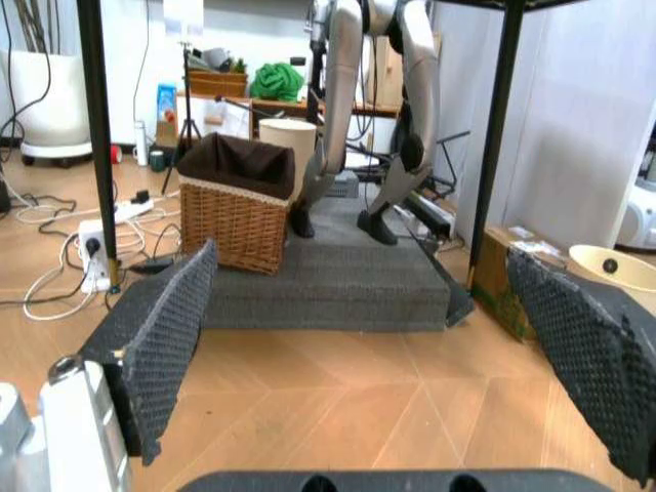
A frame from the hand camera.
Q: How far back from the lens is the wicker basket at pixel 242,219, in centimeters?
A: 95.4cm
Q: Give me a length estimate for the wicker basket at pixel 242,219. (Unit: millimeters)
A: 291mm
